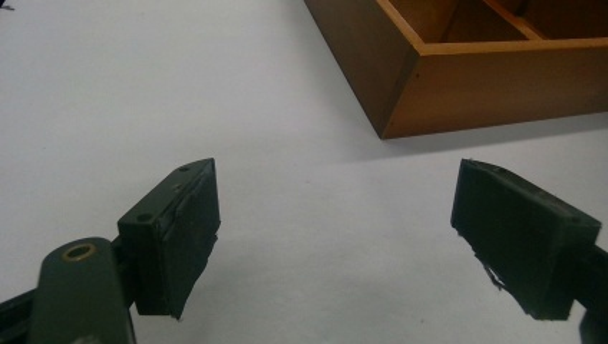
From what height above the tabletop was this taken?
about 4.5 inches
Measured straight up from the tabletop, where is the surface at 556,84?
about 1.1 inches
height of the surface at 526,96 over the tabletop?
about 0.9 inches
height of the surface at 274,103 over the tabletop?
about 0.0 inches
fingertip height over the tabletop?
about 1.0 inches
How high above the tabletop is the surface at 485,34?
about 1.5 inches
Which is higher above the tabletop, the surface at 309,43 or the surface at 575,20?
the surface at 575,20
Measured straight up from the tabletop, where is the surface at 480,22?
about 1.6 inches
